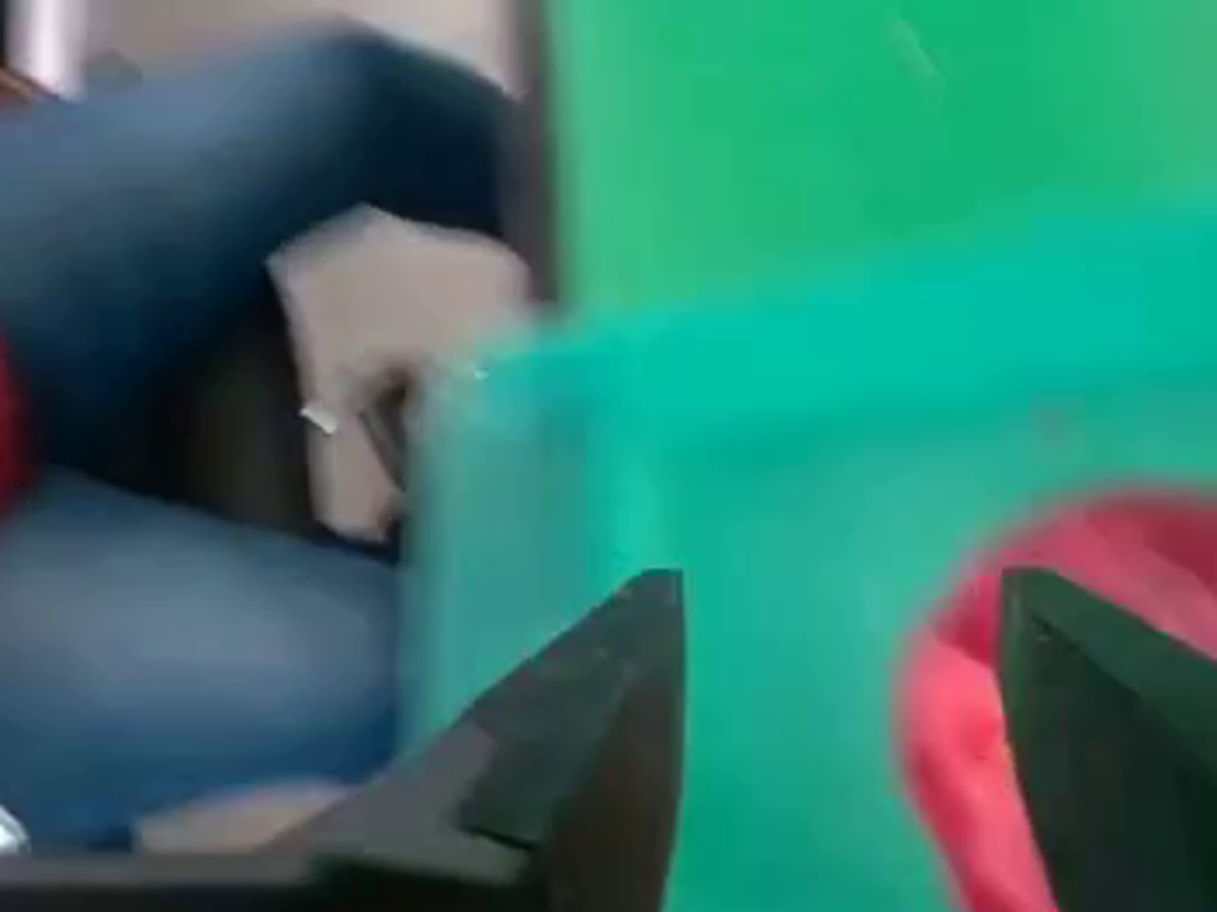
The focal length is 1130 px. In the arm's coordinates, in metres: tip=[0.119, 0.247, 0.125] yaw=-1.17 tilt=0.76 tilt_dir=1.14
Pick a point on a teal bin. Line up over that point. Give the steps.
Teal bin: at (788, 442)
Spot straight below the gripper: (1168, 615)
Offset right in the image ≈ -0.079 m
Offset up in the image ≈ 0.039 m
Image right, in the arm's axes = (cos(yaw), sin(yaw)) = (cos(-1.17), sin(-1.17)) = (0.390, -0.921)
Image up, in the arm's axes = (-sin(yaw), cos(yaw)) = (0.921, 0.390)
Move = offset right × image right + offset up × image up = -0.079 × (0.390, -0.921) + 0.039 × (0.921, 0.390) = (0.005, 0.088) m
Target = tip + move = (0.119, 0.247) + (0.005, 0.088) = (0.124, 0.335) m
Distance to move = √(0.005² + 0.088²) = 0.088 m
Lined up to begin with (within 0.02 m)? 0.088 ≥ 0.02, so no
